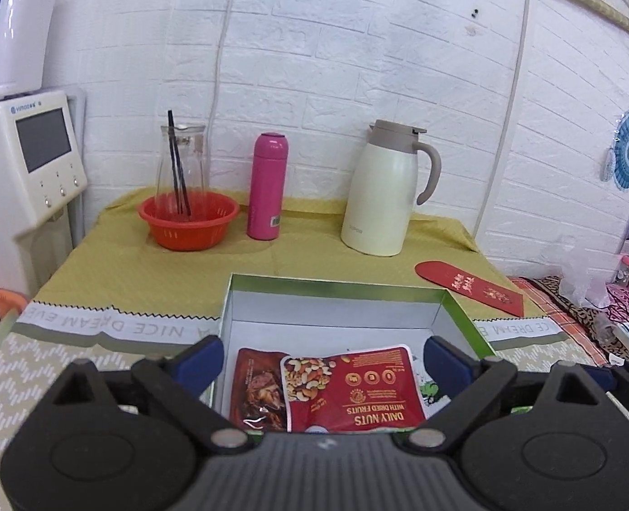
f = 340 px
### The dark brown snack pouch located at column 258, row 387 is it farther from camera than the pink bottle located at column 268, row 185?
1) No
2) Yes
1)

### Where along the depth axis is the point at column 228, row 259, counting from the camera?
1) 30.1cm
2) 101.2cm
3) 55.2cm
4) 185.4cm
3)

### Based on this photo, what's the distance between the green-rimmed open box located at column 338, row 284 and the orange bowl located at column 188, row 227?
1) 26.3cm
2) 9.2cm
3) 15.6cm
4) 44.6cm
1)

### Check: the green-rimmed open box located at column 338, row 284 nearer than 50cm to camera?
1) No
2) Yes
2)

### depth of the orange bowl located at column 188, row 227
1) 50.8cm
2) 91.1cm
1)

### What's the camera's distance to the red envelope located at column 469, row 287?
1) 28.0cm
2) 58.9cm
2)

